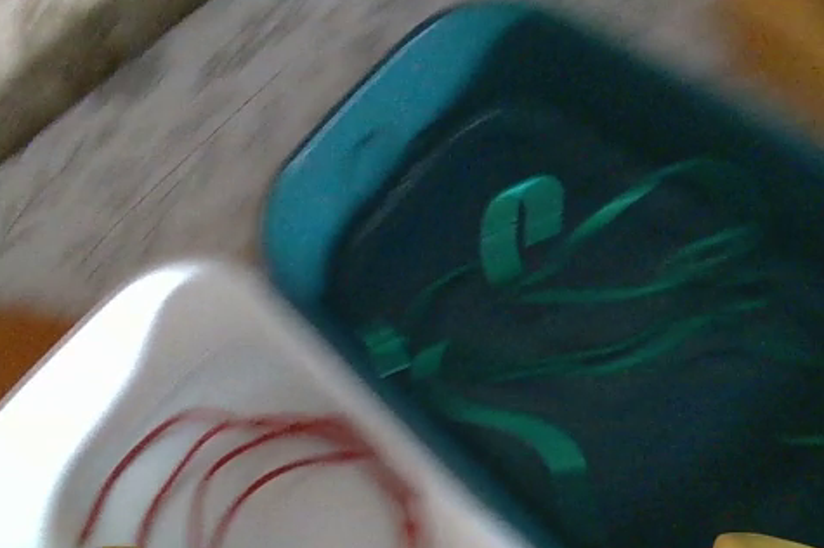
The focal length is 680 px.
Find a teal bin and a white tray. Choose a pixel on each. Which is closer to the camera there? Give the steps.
Teal bin: pixel (668, 332), depth ~ 27.8 cm
White tray: pixel (193, 335), depth ~ 31.3 cm
Compare the depths: 27.8 < 31.3
Closer: teal bin
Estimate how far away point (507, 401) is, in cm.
28.6
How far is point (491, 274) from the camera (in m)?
0.31
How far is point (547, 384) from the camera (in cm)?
28.4
